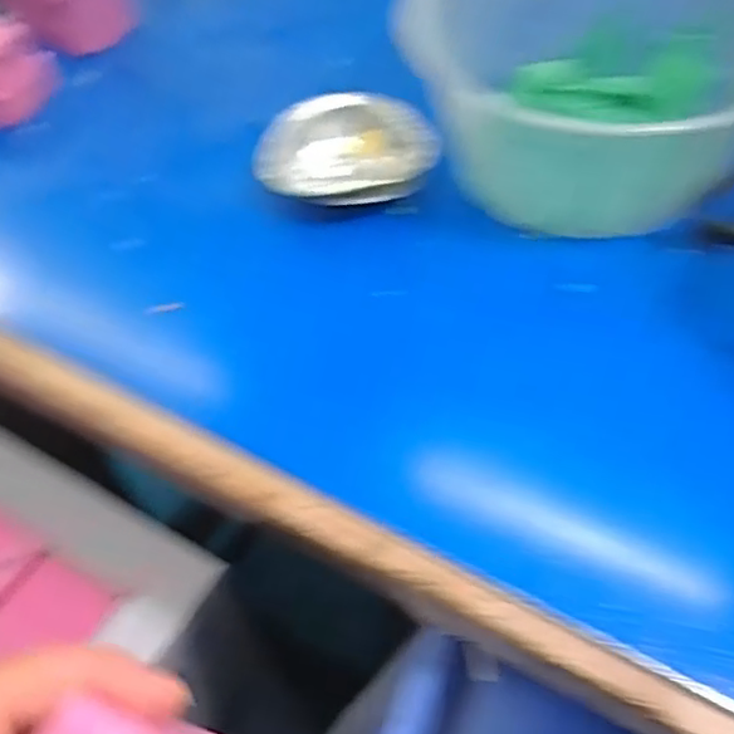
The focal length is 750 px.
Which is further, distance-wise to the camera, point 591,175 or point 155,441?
point 591,175

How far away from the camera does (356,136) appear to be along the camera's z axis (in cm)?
36.8

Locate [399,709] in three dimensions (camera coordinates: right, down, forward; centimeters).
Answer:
(1.3, 13.6, 28.9)

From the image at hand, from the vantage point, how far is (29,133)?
1.373 feet

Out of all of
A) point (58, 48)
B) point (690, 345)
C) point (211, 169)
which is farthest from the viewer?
point (58, 48)

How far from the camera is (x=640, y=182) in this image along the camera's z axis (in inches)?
13.13

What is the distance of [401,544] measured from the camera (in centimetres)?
26.1

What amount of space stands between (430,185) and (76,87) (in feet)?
0.734

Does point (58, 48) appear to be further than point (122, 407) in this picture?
Yes

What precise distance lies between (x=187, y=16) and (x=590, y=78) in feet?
0.833

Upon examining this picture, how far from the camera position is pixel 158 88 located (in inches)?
17.27

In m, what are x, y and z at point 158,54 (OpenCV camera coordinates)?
(-0.125, -0.186, 0.456)

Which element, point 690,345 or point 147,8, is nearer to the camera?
point 690,345

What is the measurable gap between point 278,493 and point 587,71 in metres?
0.261

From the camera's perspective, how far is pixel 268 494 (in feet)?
0.925

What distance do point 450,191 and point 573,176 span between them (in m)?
0.056

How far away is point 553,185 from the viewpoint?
34.8 centimetres

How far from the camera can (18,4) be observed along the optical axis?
44.1 centimetres

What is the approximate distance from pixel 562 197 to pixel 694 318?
0.080 metres

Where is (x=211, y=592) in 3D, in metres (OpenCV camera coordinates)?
(-0.088, 0.129, 0.417)

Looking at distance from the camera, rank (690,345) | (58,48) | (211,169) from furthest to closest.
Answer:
(58,48)
(211,169)
(690,345)

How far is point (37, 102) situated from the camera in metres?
0.426

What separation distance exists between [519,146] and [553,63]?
6.7cm
